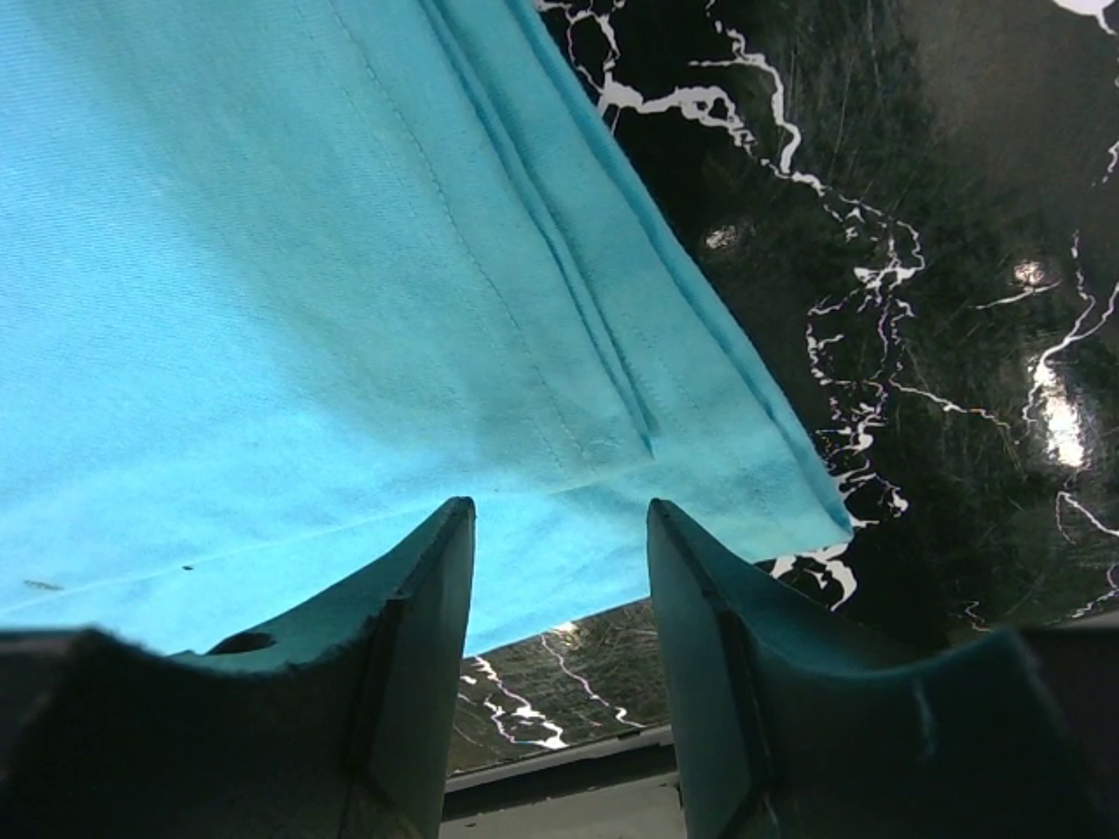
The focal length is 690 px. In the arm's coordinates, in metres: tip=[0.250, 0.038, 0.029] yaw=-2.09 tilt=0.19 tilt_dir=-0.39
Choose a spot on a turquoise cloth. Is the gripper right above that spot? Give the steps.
Turquoise cloth: at (343, 271)
Going straight down, the gripper lands at: (560, 468)
Offset right in the picture ≈ -0.042 m
Offset up in the picture ≈ 0.050 m
Picture right, in the arm's axes = (cos(yaw), sin(yaw)) = (cos(-2.09), sin(-2.09)) = (-0.496, -0.868)
Picture up, in the arm's axes = (-sin(yaw), cos(yaw)) = (0.868, -0.496)
Move = offset right × picture right + offset up × picture up = -0.042 × (-0.496, -0.868) + 0.050 × (0.868, -0.496) = (0.064, 0.012) m
Goal = tip + move = (0.250, 0.038) + (0.064, 0.012) = (0.314, 0.050) m
Length of the move = √(0.064² + 0.012²) = 0.065 m
Lined up (within 0.02 m)? 0.065 ≥ 0.02, so no
